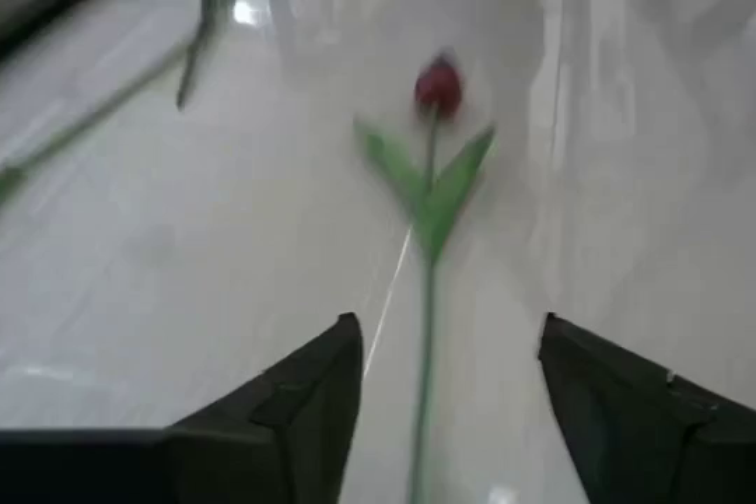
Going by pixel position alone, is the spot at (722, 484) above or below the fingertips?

below

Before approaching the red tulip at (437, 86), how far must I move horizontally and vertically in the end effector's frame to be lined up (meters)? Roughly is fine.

0.01 m right / 0.06 m up

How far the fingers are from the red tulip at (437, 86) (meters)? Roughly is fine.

~0.23 m

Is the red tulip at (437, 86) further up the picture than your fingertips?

yes

